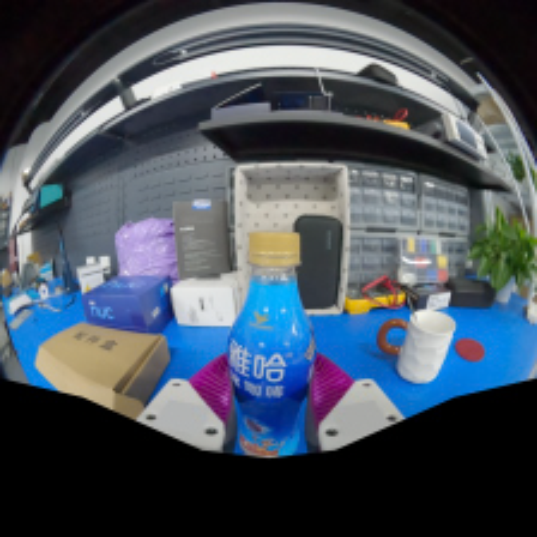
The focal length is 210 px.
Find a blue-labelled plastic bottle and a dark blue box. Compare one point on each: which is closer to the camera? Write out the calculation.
Blue-labelled plastic bottle: at (269, 360), depth ≈ 9.4 cm
Dark blue box: at (125, 303), depth ≈ 33.6 cm
Compare the depths: 9.4 < 33.6
Answer: blue-labelled plastic bottle
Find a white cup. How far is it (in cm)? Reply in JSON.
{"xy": [425, 346], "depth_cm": 20.5}
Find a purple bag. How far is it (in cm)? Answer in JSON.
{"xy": [147, 245], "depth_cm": 49.3}
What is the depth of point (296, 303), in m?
0.10
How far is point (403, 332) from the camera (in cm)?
36.4
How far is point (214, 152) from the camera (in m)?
0.66
